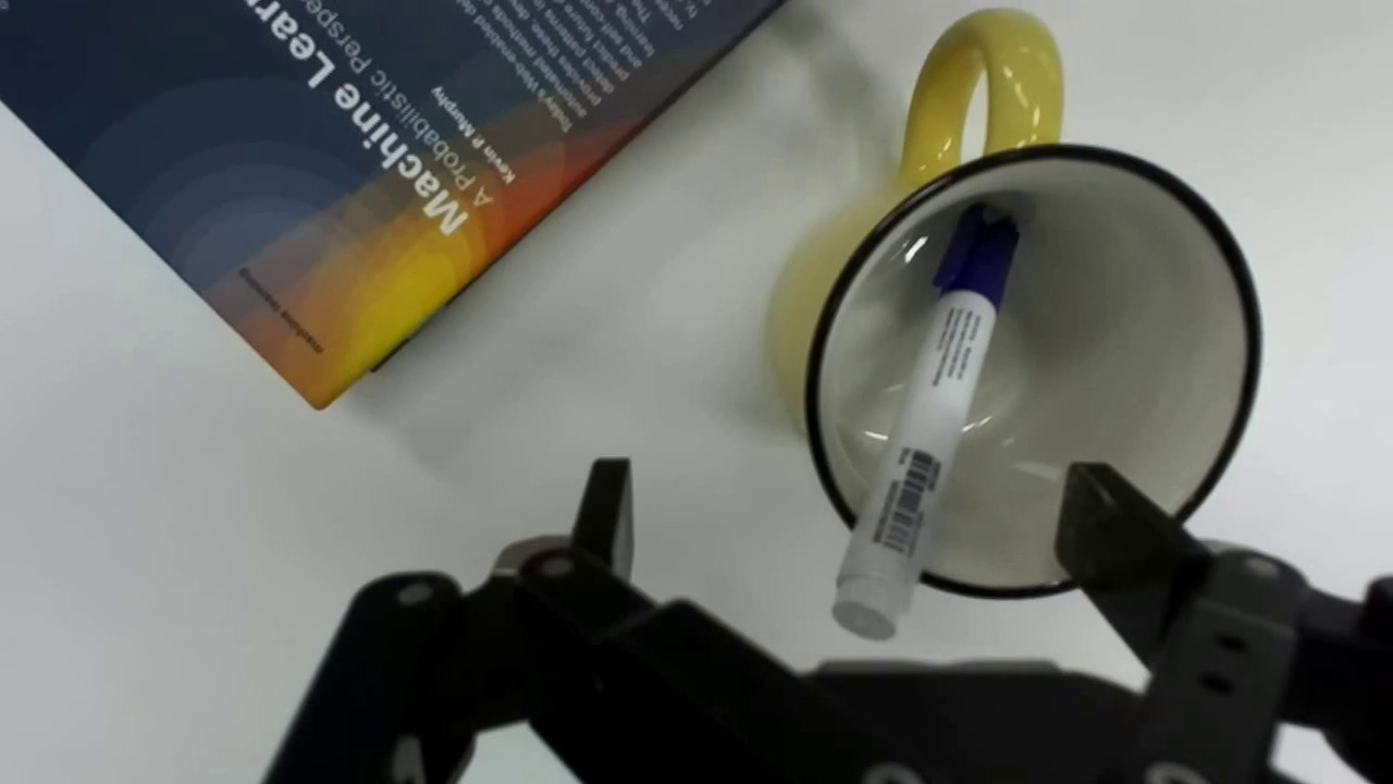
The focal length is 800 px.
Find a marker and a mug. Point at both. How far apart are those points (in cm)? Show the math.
Marker: pixel (877, 578), depth: about 14.8 cm
Mug: pixel (1124, 355), depth: about 19.8 cm
Offset in the image plane: about 8.4 cm
Depth offset = 19.8 - 14.8 = 5.0 cm
Distance = sqrt(offset in the image plane^2 + depth offset^2) = sqrt(8.4^2 + 5.0^2) = 9.8 cm
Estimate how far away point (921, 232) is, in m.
0.23
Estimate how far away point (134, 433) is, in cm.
24.0
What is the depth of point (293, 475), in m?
0.25
